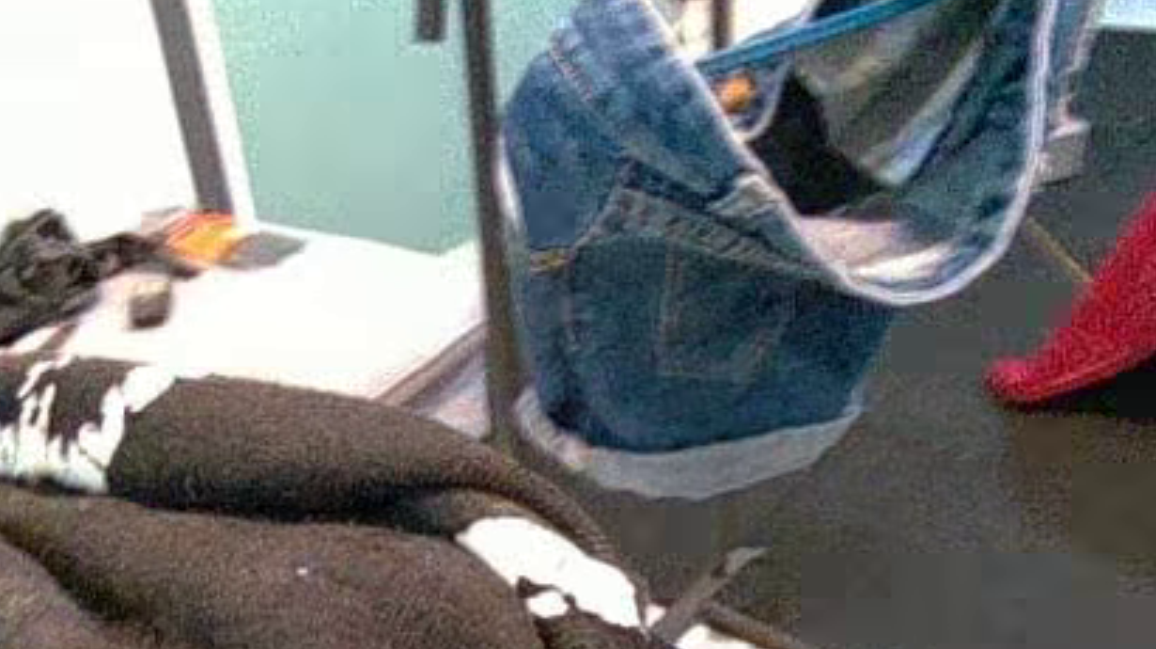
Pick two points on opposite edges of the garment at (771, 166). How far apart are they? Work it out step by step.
Real size ≈ 20.2 cm
Edge pixels: (512, 173), (1039, 159)
Size in pixels = √((1039 − 512)² + (173 − 159)²) = 527 px
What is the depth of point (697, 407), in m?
0.544
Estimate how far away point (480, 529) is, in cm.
8.5
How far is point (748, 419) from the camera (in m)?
0.555
